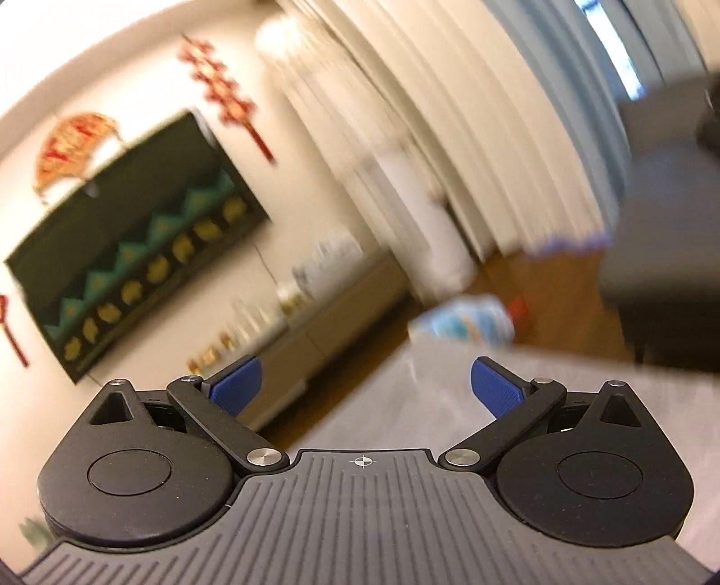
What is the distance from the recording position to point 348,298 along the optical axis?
1.559 metres

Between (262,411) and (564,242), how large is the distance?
64.49 inches

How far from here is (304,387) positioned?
4.846 ft

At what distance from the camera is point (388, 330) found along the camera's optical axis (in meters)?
1.781

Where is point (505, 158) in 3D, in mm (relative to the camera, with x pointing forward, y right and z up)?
(1373, 623, 612)

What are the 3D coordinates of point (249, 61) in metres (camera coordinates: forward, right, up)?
(1.602, -0.729, 1.393)

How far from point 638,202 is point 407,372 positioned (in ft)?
2.411

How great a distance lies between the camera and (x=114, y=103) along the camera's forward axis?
126.3 centimetres

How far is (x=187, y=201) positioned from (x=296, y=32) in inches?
39.30

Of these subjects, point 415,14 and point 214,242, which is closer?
point 415,14

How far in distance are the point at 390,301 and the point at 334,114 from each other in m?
0.962

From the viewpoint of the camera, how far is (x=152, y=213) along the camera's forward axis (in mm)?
1359

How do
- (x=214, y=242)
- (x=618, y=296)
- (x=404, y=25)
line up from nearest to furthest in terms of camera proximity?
(x=618, y=296)
(x=404, y=25)
(x=214, y=242)

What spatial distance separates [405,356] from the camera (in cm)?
61.9

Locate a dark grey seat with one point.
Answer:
(665, 216)

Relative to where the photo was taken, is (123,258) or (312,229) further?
(312,229)

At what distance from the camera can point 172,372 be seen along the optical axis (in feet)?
4.947

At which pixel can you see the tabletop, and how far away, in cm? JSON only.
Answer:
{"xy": [432, 405], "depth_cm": 45.7}

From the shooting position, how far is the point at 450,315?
1072mm
